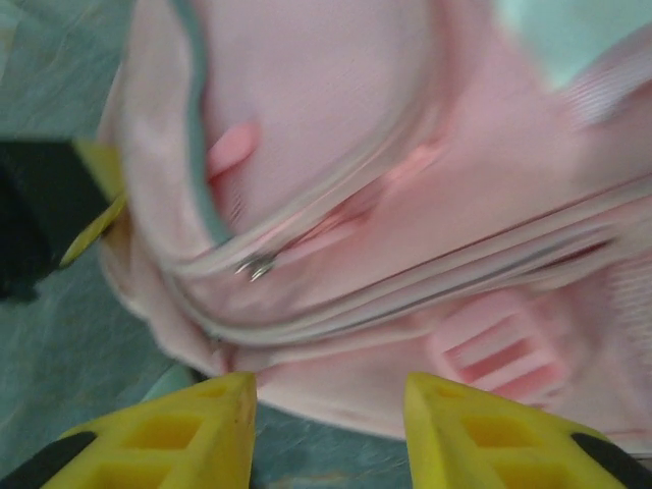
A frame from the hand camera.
In this image, the bag at column 381, row 188 sits on the gripper's right.
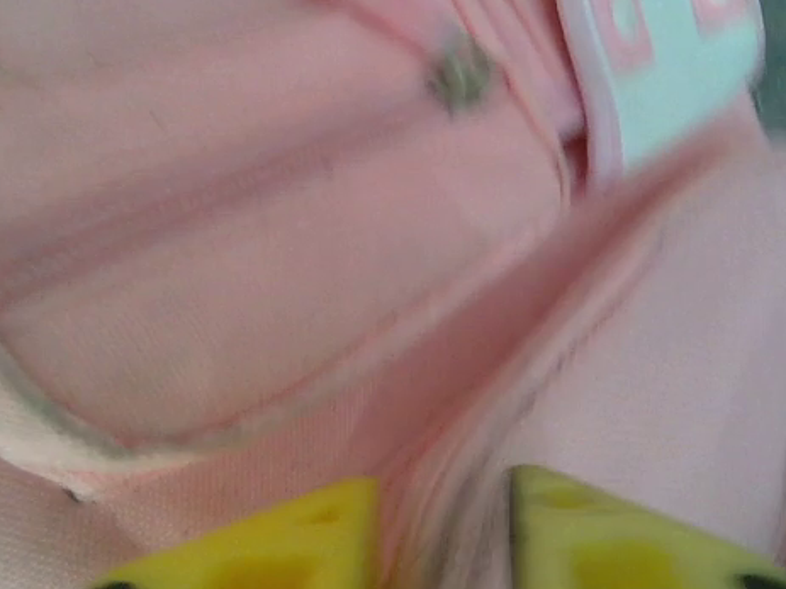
In this image, the bag at column 247, row 173 sits on the gripper's left.
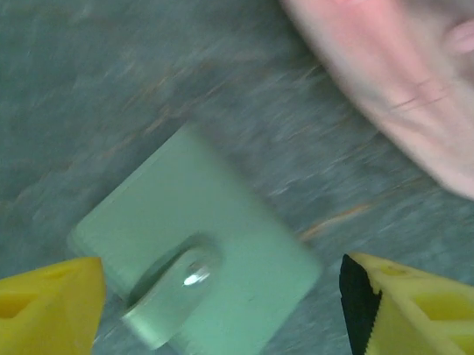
In this image, the pink bag at column 398, row 10 sits on the gripper's right.
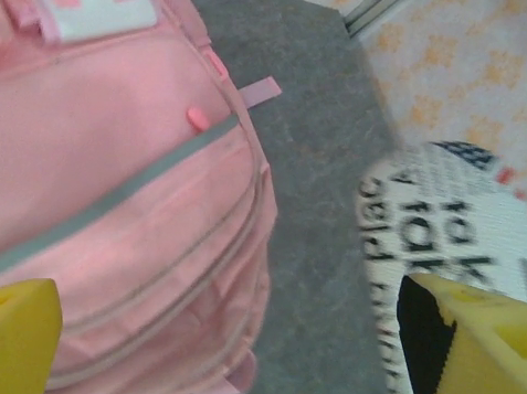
In this image, the pink student bag at column 66, row 139 sits on the gripper's left.
